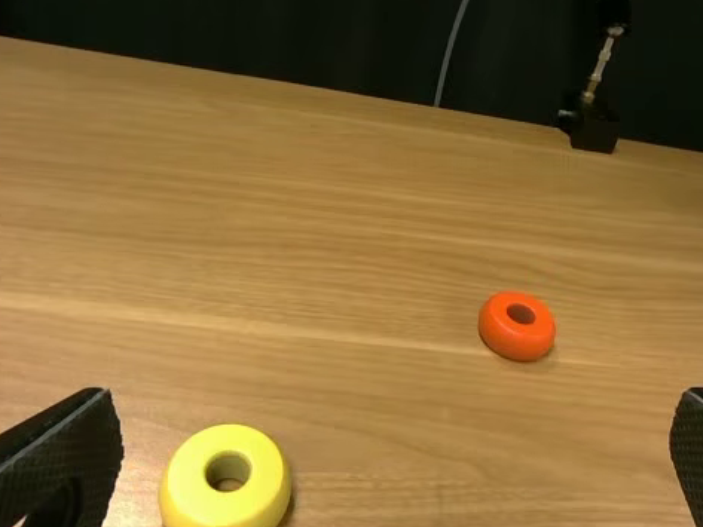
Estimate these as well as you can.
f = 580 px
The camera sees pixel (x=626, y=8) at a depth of 54.5 centimetres.
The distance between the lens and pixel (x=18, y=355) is 28.0 centimetres.
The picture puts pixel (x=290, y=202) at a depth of 41.6 centimetres.
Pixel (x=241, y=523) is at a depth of 21.4 centimetres.
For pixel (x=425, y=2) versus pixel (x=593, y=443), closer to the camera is pixel (x=593, y=443).
